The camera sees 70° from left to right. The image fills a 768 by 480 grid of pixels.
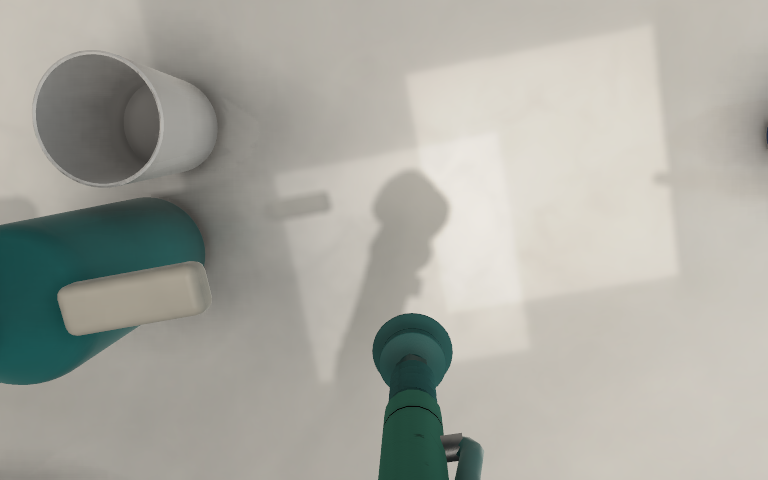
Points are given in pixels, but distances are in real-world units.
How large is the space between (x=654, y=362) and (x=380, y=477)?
0.853 ft

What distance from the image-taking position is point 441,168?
1.053ft

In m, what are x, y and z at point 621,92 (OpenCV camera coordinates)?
(0.133, -0.083, 0.309)

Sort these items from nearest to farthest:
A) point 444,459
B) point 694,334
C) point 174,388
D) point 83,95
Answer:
1. point 444,459
2. point 83,95
3. point 694,334
4. point 174,388

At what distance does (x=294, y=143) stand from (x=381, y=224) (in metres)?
0.070

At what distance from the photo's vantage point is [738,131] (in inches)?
12.19

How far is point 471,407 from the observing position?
13.59 inches

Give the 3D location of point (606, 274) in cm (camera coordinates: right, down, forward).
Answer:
(13.2, 2.0, 32.7)

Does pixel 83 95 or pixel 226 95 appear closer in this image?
pixel 83 95

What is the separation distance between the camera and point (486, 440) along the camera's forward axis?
0.349 metres

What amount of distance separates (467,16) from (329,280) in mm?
171

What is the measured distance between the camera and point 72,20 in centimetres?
31.6

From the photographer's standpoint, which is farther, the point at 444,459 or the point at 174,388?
the point at 174,388

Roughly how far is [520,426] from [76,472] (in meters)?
0.293

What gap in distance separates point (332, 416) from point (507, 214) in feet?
0.549

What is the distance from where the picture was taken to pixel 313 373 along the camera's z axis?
0.346 metres

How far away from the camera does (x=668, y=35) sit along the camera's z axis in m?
0.303

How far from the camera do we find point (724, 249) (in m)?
0.321

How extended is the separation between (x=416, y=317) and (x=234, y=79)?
0.185m

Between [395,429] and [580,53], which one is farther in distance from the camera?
[580,53]

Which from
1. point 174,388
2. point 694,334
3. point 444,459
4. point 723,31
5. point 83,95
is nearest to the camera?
point 444,459

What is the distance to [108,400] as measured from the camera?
0.356 meters

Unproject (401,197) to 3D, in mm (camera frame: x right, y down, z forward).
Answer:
(10, -25, 325)
